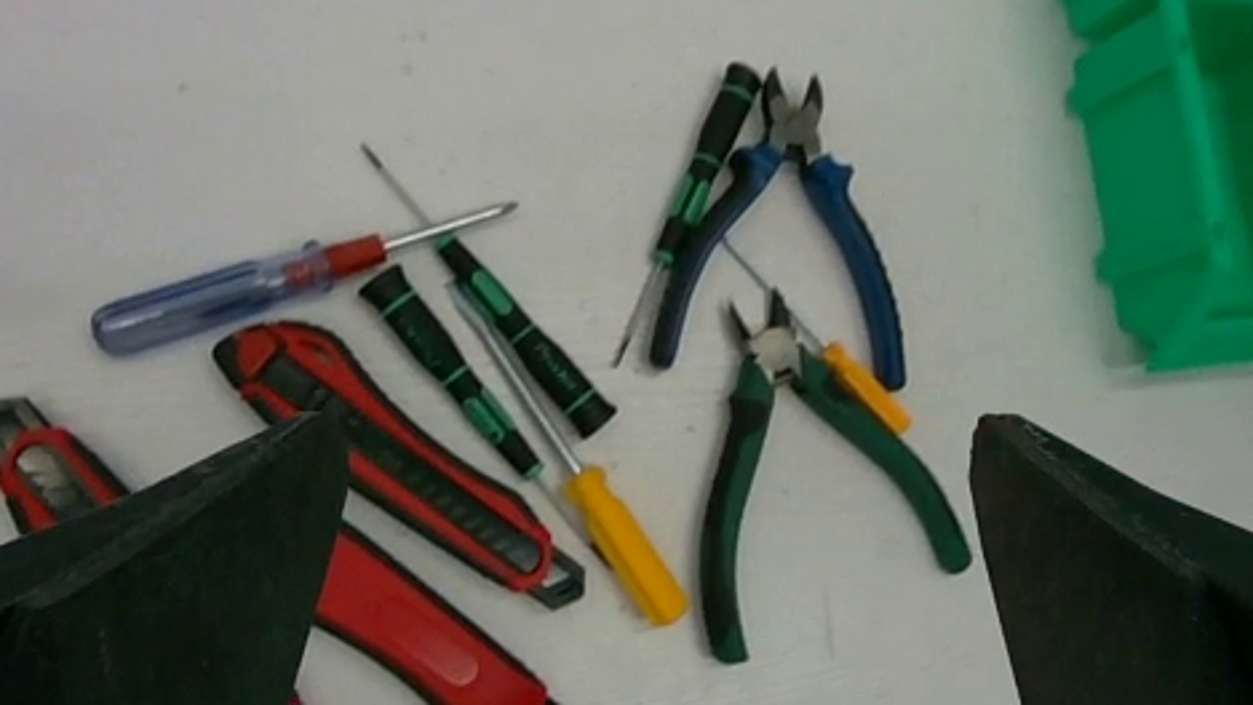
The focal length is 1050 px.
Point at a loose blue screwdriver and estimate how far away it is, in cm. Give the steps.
Position in the image: (209, 300)
Edge pixels: (95, 336), (513, 205)
Span in pixels = √((513 - 95)² + (336 - 205)²) = 438 px
Actual span ≈ 15.6 cm
Depth = focal length · actual span / span in pixels = 1050 · 15.6 / 438 = 37.4 cm
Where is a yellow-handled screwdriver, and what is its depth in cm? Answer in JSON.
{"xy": [623, 546], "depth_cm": 40.0}
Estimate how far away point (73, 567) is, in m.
0.090
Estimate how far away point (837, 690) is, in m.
0.434
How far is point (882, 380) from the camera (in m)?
0.459
